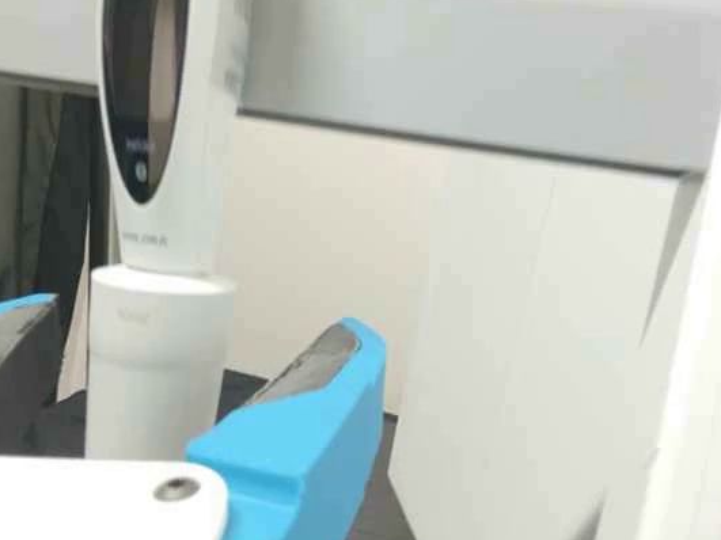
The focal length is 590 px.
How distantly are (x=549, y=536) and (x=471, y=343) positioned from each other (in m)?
0.125

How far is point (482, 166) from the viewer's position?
385 millimetres

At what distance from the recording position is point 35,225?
3.991 ft

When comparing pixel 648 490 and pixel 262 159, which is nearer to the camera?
pixel 648 490

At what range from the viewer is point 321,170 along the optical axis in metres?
1.050

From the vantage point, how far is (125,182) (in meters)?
0.152

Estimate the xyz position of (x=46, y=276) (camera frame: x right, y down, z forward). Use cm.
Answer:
(-65.7, 1.3, 126.5)

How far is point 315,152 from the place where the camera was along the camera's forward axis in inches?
41.30

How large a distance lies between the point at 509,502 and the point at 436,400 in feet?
0.372

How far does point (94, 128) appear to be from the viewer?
117.6 cm

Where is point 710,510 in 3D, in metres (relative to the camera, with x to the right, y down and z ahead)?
(0.082, 0.057, 0.139)

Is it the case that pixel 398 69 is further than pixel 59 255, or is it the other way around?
pixel 59 255

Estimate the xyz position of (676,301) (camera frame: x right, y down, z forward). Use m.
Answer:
(0.079, 0.008, 0.148)

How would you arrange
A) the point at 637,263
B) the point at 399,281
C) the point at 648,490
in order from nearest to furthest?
the point at 648,490
the point at 637,263
the point at 399,281

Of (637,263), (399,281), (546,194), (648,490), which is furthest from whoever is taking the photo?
(399,281)

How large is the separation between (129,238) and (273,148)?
950 mm

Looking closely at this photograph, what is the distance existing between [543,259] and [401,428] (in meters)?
0.234

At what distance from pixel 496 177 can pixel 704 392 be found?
0.242 metres

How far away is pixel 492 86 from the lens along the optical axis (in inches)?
6.15

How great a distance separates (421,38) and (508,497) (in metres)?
0.244

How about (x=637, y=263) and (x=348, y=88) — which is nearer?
(x=348, y=88)

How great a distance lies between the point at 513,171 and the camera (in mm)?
343

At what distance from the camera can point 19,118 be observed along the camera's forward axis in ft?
3.678
